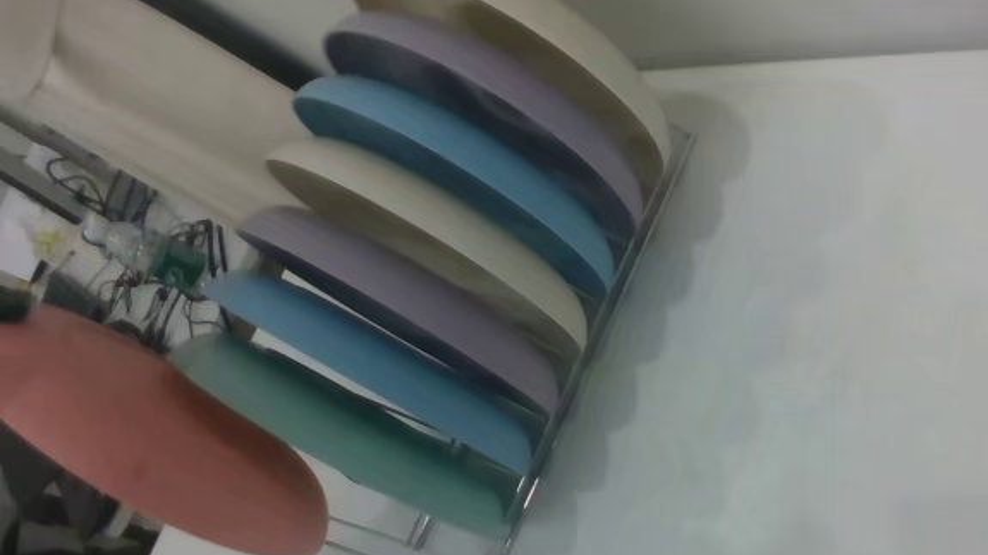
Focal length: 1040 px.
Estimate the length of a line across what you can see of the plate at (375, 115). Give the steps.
Actual size ≈ 16.5 cm
Edge pixels: (313, 81), (613, 259)
Size in the image = √((613 - 313)² + (259 - 81)²) = 349 px
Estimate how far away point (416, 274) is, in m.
0.465
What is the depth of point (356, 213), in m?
0.474
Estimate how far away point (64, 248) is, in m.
2.329
